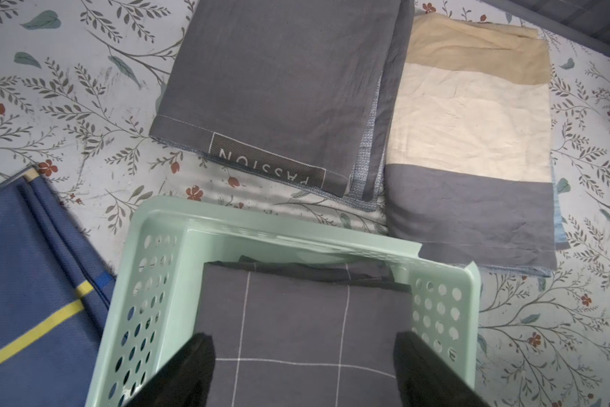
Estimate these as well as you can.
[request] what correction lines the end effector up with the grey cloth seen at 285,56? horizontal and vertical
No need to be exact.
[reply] Left 2 cm and up 10 cm
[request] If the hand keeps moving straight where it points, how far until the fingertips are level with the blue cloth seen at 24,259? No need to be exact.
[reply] 10 cm
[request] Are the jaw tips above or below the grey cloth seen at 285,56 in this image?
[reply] Below
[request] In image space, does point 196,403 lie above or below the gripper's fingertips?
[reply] Below
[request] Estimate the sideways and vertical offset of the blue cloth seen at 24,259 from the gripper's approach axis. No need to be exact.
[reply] Left 22 cm and down 4 cm
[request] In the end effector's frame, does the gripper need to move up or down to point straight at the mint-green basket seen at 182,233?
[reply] Down
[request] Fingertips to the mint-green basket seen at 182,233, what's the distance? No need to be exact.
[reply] 18 cm
